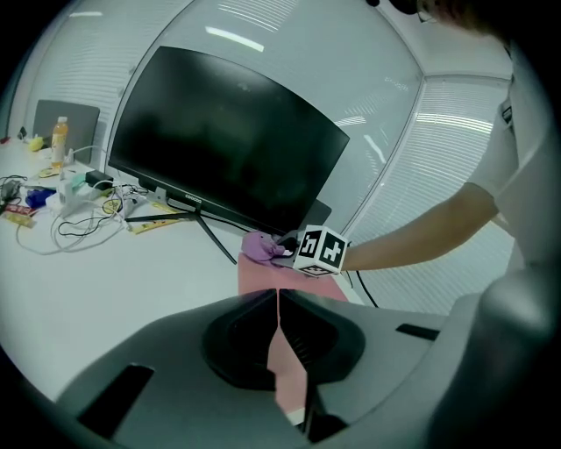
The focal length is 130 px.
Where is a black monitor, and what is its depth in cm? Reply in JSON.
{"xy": [207, 130], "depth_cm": 24.3}
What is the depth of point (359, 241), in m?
0.696
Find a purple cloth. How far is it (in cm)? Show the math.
Position in the image: (259, 246)
Edges: (245, 235), (272, 257)
Size in the image = √((272 - 245)² + (257 - 235)²) = 35 px
Real size ≈ 9.3 cm
Distance = focal length · real size / size in the image = 130 · 9.3 / 35 = 34.5 cm
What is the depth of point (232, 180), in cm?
30.8
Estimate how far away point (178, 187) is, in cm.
27.8
